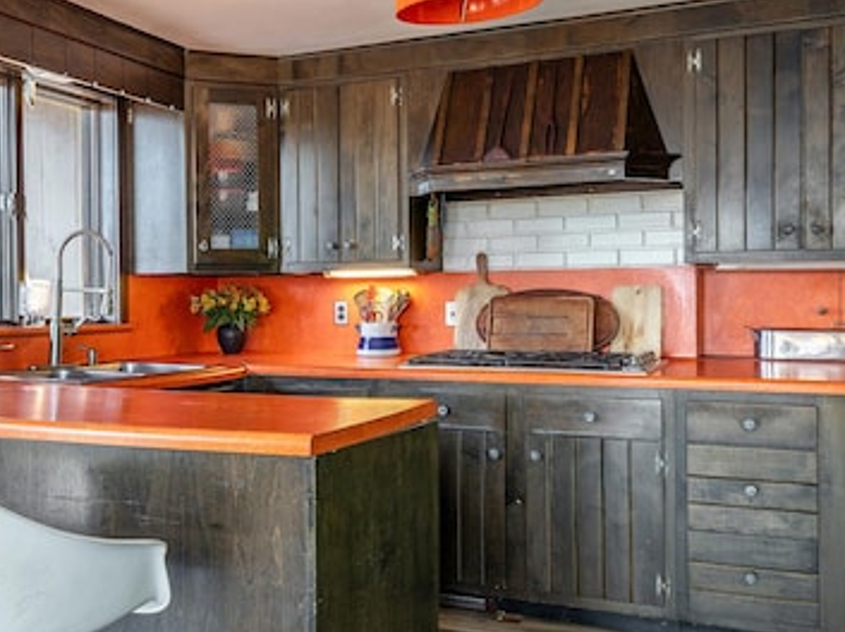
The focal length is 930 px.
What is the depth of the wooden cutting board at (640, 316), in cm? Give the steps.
Edge pixels: (636, 285), (636, 354)
Real span ≈ 28.0 cm
Span in the image = 354 − 285 = 69 px
Depth = focal length × real span ÷ span in the image = 930 × 28.0 ÷ 69 = 377.4 cm
